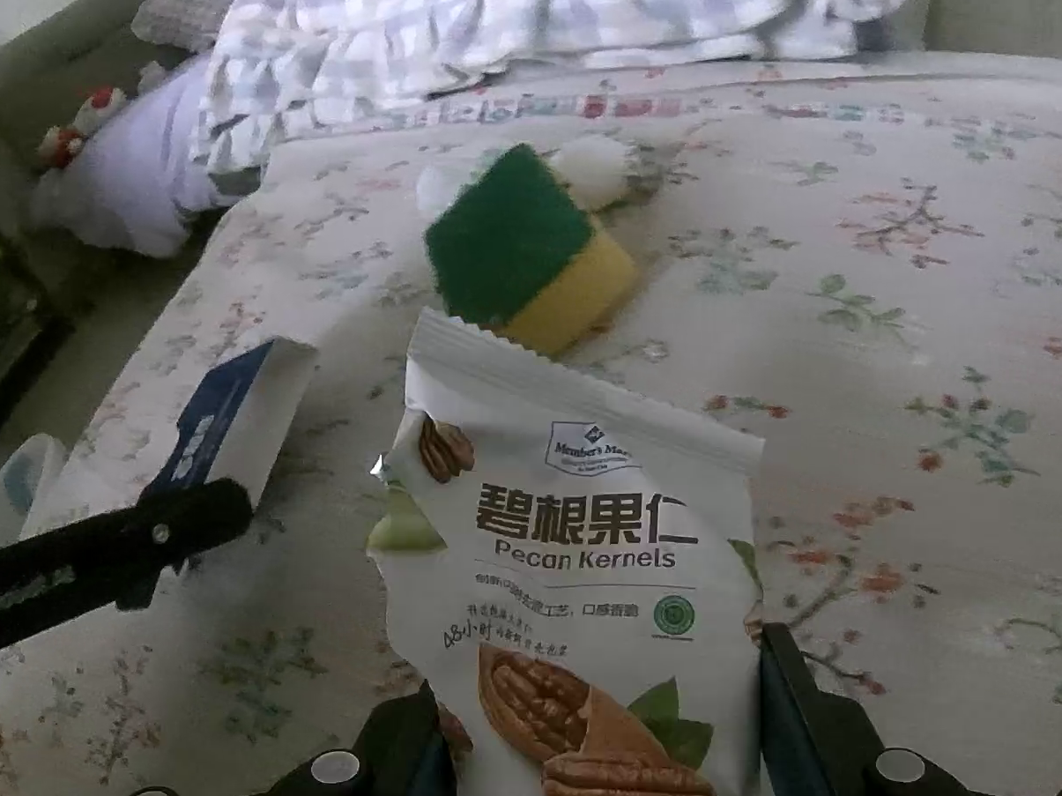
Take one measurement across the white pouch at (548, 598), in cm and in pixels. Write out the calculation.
Physical size ≈ 5.2 cm
Opposite edges: (388, 596), (758, 601)
Size in pixels = sqrt((758 - 388)^2 + (601 - 596)^2) = 370 px
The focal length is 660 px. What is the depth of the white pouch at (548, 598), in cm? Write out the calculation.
Depth = focal length * physical size / size in pixels = 660 * 5.2 / 370 = 9.3 cm
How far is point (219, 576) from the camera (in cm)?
20.9
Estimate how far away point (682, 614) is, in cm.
8.8
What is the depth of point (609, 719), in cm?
7.9
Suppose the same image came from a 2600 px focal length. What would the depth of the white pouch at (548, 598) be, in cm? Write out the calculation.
Depth = focal length * physical size / size in pixels = 2600 * 5.2 / 370 = 36.5 cm
